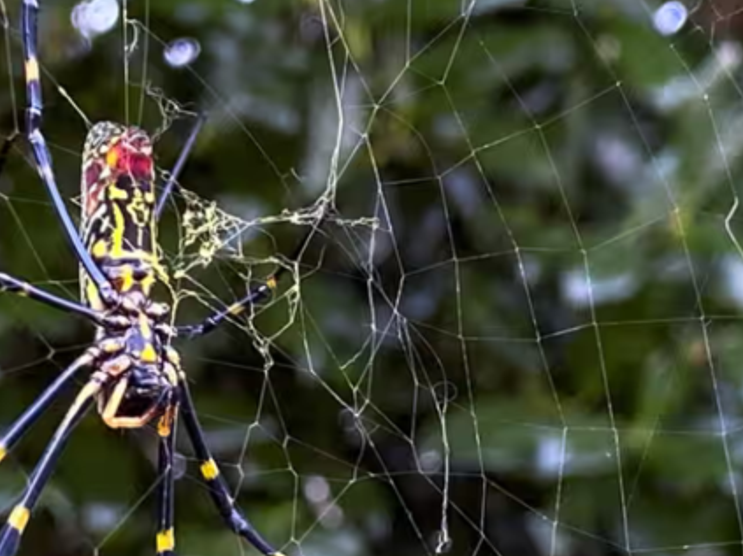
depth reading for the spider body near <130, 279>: 129 mm.
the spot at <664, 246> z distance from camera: 135 mm.
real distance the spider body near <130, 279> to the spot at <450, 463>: 31 mm.
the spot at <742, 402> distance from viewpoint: 132 mm.
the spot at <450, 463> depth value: 138 mm.
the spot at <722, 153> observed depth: 136 mm.
